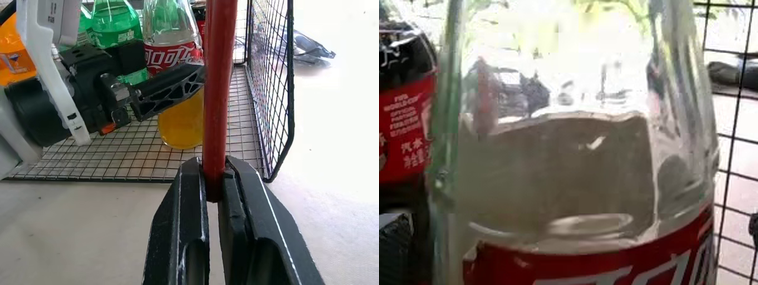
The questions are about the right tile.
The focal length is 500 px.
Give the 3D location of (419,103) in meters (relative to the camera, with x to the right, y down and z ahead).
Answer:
(-0.052, -0.014, 0.174)

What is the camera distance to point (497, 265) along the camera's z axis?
0.072 m

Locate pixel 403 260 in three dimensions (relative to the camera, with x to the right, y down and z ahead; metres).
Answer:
(-0.032, 0.023, 0.092)

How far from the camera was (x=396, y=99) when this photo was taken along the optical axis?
0.167 metres

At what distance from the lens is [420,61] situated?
0.176 m

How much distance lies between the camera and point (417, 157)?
177 millimetres

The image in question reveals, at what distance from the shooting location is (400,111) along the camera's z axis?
16.9 cm

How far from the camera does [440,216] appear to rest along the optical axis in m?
0.075

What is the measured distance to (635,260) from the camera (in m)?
0.072

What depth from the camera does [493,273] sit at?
0.072 m

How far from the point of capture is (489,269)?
72 mm
